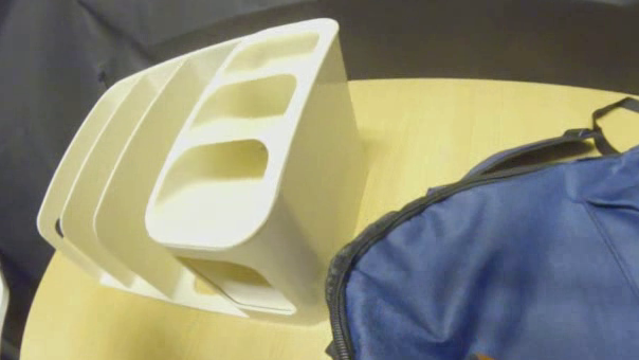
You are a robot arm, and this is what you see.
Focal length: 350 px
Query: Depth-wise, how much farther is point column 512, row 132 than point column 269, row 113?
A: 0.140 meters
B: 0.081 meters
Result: B
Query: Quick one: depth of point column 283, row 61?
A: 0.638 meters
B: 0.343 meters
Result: B
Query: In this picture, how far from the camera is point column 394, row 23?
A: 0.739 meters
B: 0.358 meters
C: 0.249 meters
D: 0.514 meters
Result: D
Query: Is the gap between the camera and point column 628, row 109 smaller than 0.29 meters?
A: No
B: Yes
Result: A
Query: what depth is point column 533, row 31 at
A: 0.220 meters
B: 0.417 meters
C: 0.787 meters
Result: B
